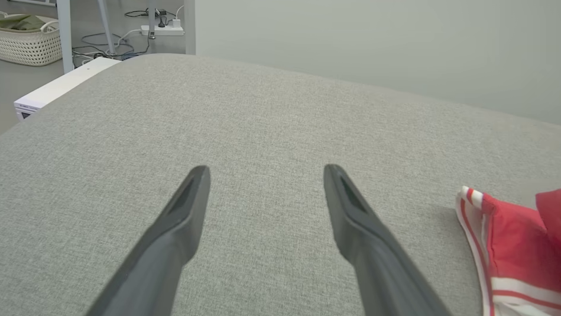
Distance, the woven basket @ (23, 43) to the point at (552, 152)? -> 1581 mm.
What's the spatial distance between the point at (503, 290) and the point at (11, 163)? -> 412 mm.
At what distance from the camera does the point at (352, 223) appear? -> 82 mm.
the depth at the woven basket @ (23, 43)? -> 1026 mm.
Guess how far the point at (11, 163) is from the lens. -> 239 mm.
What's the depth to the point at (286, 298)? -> 194 mm.
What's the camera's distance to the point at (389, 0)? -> 618 mm.
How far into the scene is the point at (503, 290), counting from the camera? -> 205 mm.
